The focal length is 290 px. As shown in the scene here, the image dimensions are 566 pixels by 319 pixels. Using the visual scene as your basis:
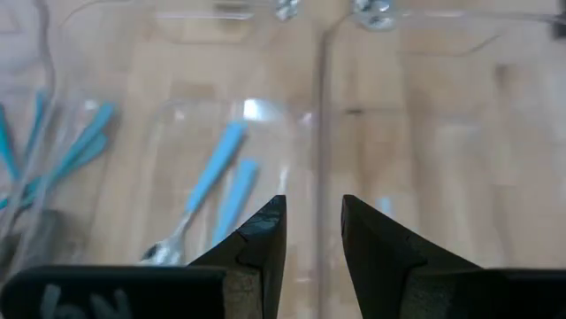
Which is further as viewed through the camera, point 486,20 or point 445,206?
point 486,20

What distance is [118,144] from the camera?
0.876ft

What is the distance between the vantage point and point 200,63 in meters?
0.293

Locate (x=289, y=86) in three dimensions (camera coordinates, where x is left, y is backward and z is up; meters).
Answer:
(-0.004, -0.283, 0.075)

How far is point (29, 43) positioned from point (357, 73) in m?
0.350

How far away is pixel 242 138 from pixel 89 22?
22.5cm

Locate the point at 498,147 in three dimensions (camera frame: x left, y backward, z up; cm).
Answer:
(-19.6, -26.1, 1.3)

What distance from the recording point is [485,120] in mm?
269

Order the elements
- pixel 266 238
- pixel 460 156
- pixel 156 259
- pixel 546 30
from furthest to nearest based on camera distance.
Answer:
pixel 546 30 > pixel 460 156 > pixel 156 259 > pixel 266 238

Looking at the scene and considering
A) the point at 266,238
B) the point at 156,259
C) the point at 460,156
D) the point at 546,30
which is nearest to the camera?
the point at 266,238

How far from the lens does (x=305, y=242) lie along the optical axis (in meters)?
0.238

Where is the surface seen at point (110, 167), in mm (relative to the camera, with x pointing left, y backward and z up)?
(161, -261, -4)

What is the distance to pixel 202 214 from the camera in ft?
0.807

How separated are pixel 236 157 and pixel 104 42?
19.7 centimetres

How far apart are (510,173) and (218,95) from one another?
0.278 m

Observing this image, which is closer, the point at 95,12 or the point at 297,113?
the point at 297,113

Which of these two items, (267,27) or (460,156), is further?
(267,27)

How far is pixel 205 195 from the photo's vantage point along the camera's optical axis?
0.251 meters

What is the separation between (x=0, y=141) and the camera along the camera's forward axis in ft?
0.877

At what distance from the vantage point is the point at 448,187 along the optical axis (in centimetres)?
25.0

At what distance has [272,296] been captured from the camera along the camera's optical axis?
76mm

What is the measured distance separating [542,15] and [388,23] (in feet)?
0.552

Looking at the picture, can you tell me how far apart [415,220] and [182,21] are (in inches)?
12.10
